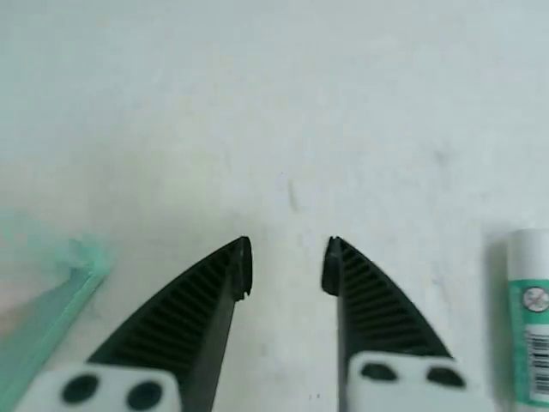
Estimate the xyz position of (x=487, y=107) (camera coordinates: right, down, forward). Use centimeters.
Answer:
(11.4, -5.5, 21.7)

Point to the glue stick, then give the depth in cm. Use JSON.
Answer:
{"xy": [532, 325], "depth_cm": 16.5}

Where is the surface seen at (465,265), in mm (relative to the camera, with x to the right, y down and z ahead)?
(89, 29, 190)

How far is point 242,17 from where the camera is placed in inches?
10.12

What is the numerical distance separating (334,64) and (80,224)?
0.575 ft

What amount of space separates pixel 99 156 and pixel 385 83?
175 mm

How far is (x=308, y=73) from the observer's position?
0.776 ft

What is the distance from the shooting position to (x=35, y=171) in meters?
0.233

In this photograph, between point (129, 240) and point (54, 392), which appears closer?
point (54, 392)

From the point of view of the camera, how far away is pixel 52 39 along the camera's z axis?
10.56 inches

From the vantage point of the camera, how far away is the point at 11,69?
26.3cm

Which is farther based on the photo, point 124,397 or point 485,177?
point 485,177

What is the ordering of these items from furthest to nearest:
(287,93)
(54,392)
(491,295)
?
(287,93) → (491,295) → (54,392)

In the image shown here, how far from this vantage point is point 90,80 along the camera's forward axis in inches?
9.94

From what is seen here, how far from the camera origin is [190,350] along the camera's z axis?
8.8cm

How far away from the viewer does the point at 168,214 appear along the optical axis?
8.42 inches

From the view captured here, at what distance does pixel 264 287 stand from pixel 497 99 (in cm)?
16.6

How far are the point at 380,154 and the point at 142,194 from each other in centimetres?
13.5
